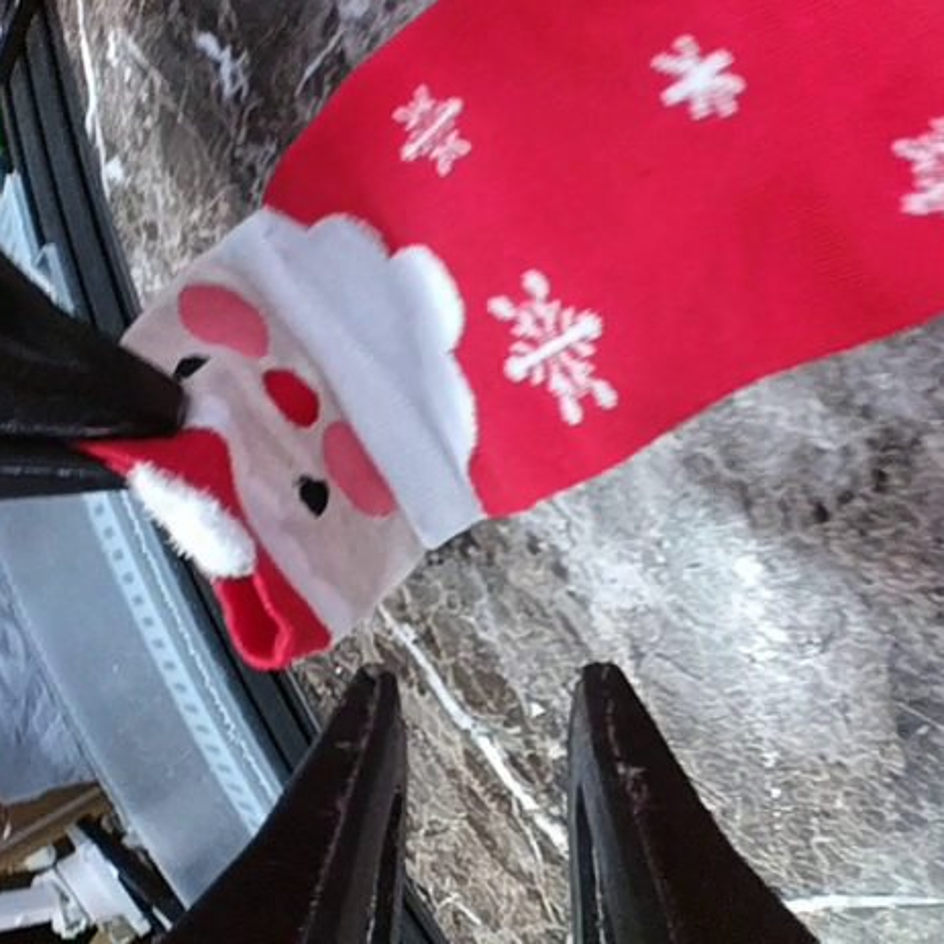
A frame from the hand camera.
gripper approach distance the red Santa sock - 5.0 centimetres
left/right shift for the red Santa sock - Right 1.6 centimetres
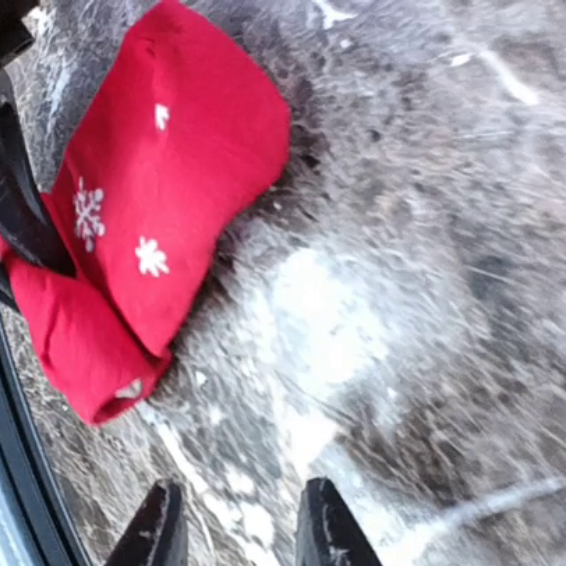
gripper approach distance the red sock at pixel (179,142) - 6.7 centimetres
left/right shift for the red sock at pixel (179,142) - Left 1.6 centimetres
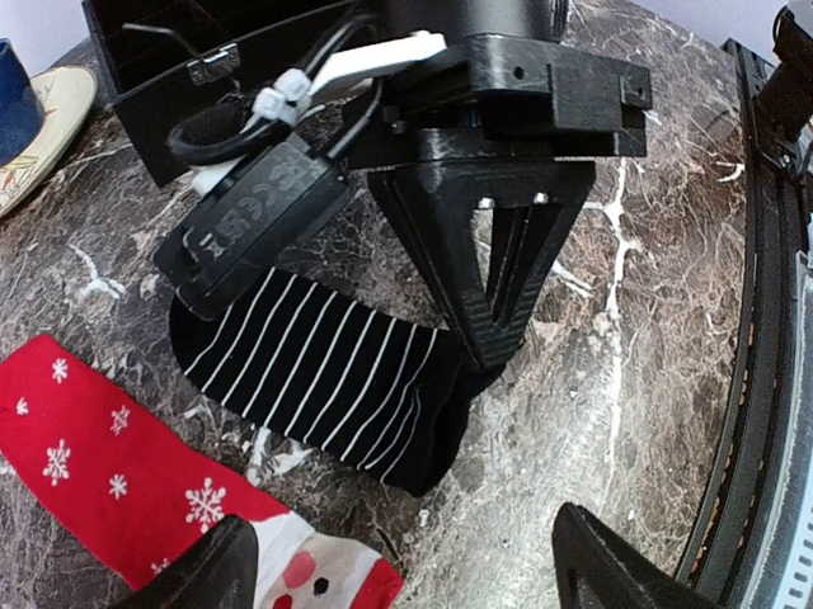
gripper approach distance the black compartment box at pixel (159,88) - 17.0 centimetres
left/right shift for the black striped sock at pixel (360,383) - Left 1.9 centimetres
